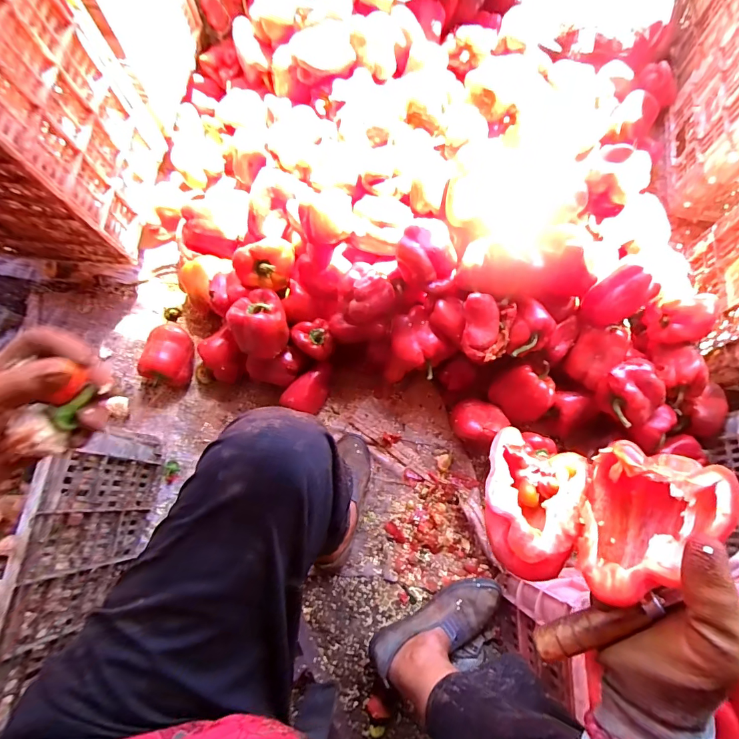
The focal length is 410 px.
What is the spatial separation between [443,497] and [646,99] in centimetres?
98.4

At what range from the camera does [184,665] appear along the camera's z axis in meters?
0.32

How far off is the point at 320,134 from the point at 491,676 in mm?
991

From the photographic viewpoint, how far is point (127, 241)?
848mm

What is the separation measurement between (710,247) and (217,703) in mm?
1112

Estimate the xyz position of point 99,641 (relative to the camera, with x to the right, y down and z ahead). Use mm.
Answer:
(-211, 216, 332)

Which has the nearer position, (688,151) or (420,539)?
(420,539)

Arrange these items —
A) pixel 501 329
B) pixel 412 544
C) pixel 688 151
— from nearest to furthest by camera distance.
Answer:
pixel 501 329
pixel 412 544
pixel 688 151

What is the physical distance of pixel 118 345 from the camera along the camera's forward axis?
0.89 metres

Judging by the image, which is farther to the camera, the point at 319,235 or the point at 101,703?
the point at 319,235

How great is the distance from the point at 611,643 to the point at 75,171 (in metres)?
0.93

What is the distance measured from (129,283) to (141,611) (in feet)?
2.51

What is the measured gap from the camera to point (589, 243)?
77.3 centimetres

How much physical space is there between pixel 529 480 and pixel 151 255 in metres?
0.92

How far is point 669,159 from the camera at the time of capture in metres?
0.98

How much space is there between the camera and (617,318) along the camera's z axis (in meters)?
0.70

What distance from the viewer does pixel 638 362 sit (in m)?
0.67

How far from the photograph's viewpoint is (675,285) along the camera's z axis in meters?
0.71

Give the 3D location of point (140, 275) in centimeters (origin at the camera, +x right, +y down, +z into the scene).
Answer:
(-48.0, -19.5, 91.9)

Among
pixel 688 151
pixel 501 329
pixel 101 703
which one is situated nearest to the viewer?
pixel 101 703

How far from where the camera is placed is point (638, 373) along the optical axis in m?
0.66

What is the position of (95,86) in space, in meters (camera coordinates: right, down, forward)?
(-0.450, -0.466, 0.739)

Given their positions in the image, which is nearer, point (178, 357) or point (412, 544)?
point (412, 544)
